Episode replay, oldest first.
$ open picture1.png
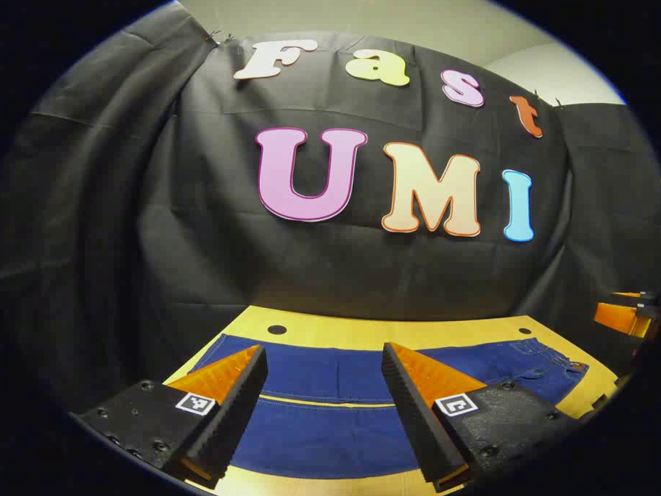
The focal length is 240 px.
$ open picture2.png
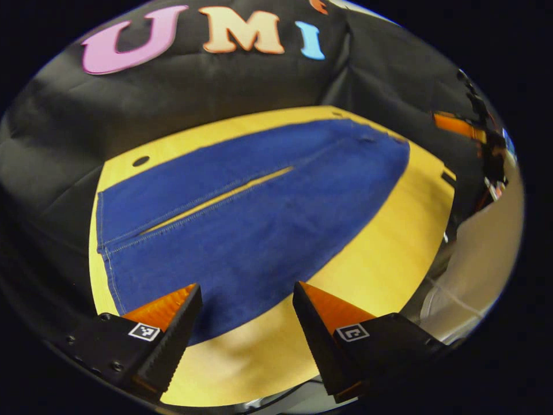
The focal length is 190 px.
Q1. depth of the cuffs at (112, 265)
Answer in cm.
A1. about 15 centimetres

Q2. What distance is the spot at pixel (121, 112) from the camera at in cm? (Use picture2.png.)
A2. about 28 centimetres

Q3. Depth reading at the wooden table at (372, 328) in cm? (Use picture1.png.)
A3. about 57 centimetres

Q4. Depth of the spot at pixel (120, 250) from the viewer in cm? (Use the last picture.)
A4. about 17 centimetres

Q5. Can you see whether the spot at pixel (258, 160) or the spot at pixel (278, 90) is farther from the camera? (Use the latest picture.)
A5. the spot at pixel (278, 90)

